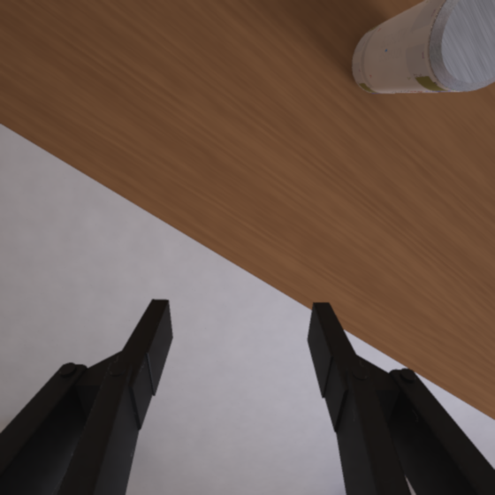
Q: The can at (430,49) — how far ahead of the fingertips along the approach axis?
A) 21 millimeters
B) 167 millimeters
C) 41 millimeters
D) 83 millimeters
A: D
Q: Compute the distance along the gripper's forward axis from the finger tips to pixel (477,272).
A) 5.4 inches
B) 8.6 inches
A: B
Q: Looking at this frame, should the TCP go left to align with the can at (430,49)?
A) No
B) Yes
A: A
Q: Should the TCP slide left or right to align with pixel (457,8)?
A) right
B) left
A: A
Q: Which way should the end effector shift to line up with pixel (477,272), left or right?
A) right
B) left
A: A
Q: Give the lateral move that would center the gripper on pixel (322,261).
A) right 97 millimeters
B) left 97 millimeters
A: A
